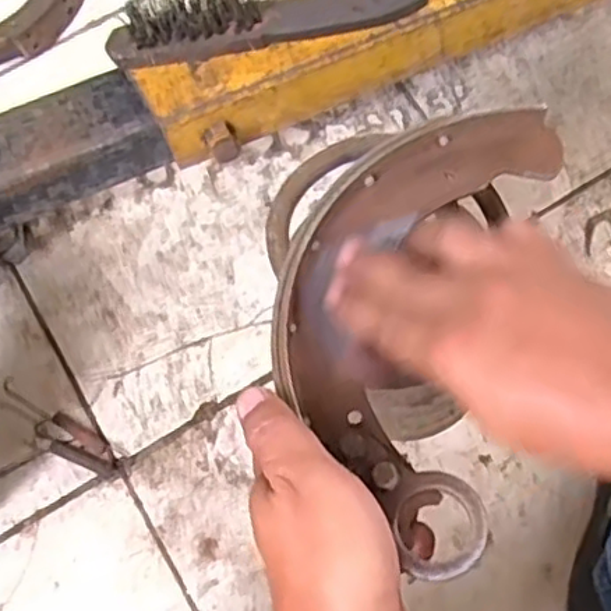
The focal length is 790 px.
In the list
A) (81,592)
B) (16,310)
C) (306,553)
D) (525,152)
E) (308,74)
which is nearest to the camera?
(306,553)

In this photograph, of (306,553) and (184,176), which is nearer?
(306,553)

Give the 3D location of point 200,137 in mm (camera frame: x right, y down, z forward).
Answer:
(-79, -127, 604)

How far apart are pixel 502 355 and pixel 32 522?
513 millimetres

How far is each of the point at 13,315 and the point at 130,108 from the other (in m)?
0.244

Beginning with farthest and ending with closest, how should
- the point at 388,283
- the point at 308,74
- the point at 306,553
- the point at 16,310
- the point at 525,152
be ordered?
1. the point at 16,310
2. the point at 308,74
3. the point at 525,152
4. the point at 388,283
5. the point at 306,553

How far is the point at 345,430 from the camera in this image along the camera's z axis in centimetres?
33.7

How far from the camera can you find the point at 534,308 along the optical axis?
0.296m

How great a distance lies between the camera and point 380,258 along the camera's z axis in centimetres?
36.3

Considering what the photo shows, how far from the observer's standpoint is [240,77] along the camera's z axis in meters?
0.585

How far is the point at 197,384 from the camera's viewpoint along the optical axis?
69.4 centimetres

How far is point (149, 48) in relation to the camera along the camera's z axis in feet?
1.856

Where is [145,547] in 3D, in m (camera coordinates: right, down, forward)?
(-0.132, 0.200, 0.660)

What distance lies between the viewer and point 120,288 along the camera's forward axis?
72.0 cm

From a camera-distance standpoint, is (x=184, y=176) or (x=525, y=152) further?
(x=184, y=176)

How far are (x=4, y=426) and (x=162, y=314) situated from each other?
16.4 centimetres

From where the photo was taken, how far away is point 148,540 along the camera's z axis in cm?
66.3

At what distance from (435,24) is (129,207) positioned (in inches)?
12.64

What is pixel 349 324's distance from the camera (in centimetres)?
35.3

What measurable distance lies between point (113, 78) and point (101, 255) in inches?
7.27

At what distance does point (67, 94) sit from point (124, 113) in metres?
0.049

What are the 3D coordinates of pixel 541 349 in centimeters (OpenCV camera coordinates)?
(8.7, 1.6, 28.9)

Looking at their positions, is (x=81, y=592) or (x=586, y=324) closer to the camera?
(x=586, y=324)
